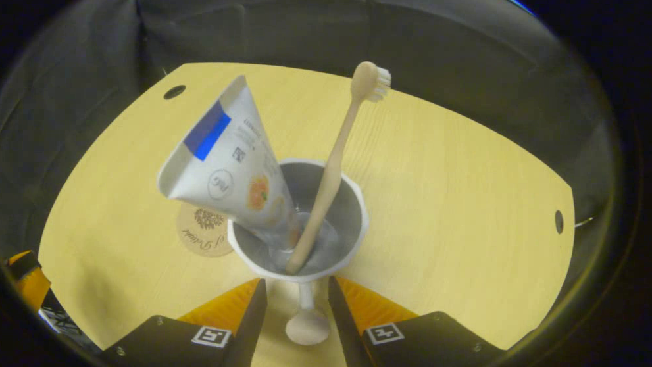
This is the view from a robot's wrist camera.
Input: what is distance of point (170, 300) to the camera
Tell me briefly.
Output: About 15.2 cm.
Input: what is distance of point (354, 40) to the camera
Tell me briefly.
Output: About 30.6 cm.
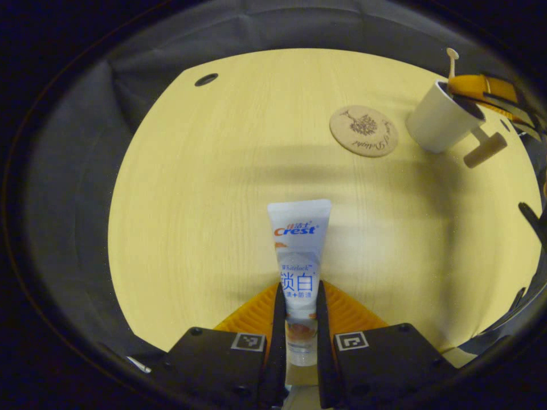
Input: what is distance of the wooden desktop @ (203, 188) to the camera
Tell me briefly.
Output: About 20.7 cm.
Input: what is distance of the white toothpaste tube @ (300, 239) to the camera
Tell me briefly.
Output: About 10.8 cm.
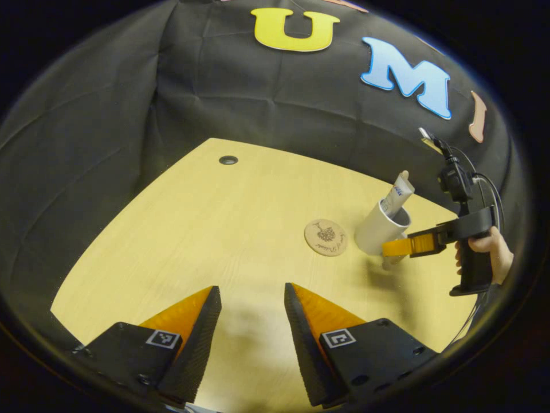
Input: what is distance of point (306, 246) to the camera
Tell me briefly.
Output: About 34.8 cm.
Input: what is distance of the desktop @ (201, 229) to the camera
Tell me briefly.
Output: About 33.1 cm.
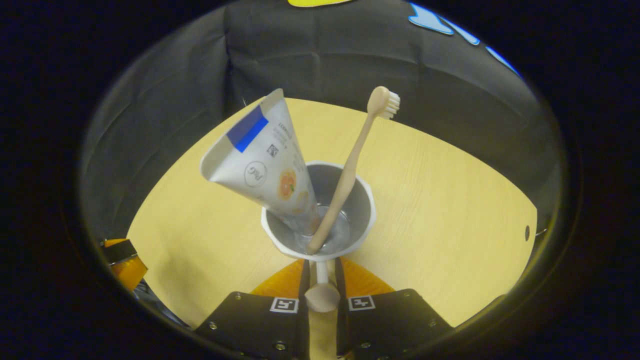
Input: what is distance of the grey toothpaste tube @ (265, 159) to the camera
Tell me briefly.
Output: About 5.8 cm.
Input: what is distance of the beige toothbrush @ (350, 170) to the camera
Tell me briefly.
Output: About 10.6 cm.
